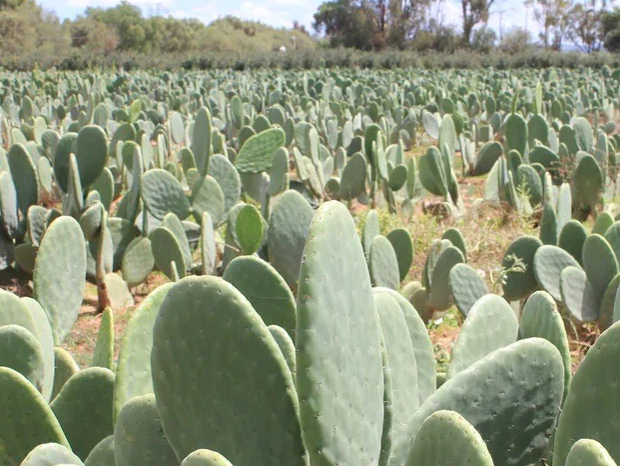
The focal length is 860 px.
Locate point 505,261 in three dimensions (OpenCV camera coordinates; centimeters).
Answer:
(85, 12, 370)

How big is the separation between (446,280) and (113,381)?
225cm

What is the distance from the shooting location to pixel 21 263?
4.58 meters

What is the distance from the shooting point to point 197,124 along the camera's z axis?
4.91 m

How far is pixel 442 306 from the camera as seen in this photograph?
360 cm

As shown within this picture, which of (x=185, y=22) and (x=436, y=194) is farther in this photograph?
(x=185, y=22)

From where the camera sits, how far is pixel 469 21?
49339 millimetres

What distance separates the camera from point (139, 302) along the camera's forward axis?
15.8ft

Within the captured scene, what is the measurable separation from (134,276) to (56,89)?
1132 centimetres

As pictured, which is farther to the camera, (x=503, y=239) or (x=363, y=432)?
(x=503, y=239)

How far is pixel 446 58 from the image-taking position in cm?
2799

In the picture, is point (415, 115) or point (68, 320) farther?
point (415, 115)

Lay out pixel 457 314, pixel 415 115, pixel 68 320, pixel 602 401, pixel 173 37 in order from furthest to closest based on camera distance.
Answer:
pixel 173 37, pixel 415 115, pixel 457 314, pixel 68 320, pixel 602 401

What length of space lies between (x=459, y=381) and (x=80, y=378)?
686 millimetres

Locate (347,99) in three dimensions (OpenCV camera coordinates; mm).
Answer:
(605, -2112, 13627)

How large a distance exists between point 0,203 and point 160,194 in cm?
91

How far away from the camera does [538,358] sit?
1194 mm

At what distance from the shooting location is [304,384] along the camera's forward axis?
3.19 feet

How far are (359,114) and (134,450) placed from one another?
28.4ft

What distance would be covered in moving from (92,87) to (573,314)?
13249mm

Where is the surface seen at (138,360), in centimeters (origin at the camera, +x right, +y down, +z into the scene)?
(-28, 21, 141)

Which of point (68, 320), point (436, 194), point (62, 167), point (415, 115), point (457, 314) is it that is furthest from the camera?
point (415, 115)

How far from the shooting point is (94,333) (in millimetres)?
4353
